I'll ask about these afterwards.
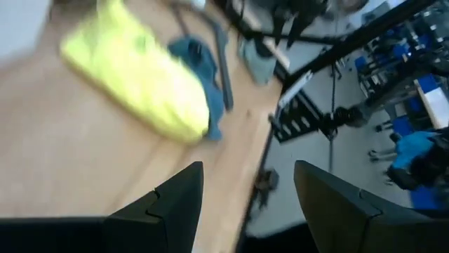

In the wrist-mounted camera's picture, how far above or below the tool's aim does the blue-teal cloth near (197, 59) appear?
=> up 2.8 cm
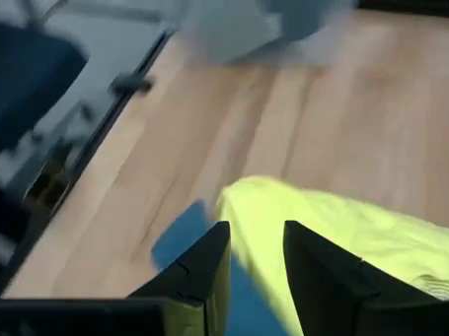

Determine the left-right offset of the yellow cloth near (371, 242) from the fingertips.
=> right 10.0 cm
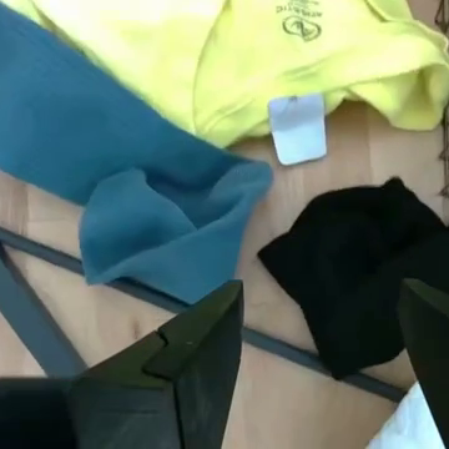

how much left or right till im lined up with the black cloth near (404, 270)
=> right 5.6 cm
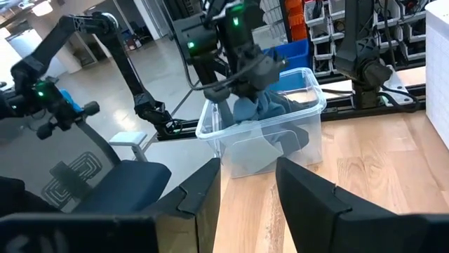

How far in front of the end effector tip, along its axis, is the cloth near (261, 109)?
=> 32.1 cm
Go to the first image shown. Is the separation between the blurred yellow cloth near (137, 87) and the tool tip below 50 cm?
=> yes
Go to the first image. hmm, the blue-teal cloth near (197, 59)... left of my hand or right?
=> left
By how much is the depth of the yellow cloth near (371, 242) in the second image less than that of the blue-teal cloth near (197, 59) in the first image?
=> 26.8 cm
